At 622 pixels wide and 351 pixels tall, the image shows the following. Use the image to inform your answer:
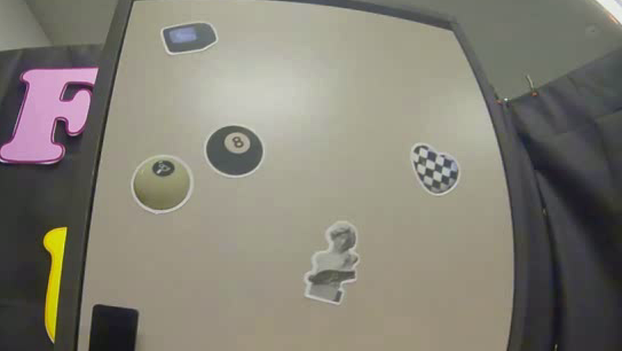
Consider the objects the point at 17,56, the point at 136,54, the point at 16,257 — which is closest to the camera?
the point at 136,54

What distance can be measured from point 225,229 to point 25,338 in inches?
21.85

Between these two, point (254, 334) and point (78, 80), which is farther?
point (78, 80)

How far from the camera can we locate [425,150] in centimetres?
31.3

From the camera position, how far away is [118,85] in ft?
0.885

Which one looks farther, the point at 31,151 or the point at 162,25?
the point at 31,151

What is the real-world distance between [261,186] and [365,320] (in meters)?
0.135

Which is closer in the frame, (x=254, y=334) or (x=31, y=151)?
(x=254, y=334)

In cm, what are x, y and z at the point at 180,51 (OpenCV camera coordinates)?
(-10.6, -12.9, 29.8)

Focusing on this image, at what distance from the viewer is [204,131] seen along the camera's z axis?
27.1 centimetres

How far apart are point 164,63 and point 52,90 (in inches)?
24.73

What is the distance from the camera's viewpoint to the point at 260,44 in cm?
31.9

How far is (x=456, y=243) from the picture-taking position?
0.288 metres

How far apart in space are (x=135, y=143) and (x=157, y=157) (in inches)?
0.87

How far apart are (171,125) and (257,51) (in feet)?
0.378

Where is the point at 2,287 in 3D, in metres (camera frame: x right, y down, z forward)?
(-0.556, 0.231, 0.469)

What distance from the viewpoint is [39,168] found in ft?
2.027

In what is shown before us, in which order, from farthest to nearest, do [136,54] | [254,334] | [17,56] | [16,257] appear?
[17,56] > [16,257] > [136,54] > [254,334]

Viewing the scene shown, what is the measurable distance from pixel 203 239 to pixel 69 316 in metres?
0.114

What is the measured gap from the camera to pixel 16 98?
665 millimetres

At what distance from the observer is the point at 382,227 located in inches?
10.89

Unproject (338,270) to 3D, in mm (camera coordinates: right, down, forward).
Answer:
(22, 74, 257)

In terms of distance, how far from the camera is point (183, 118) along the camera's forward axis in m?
0.271
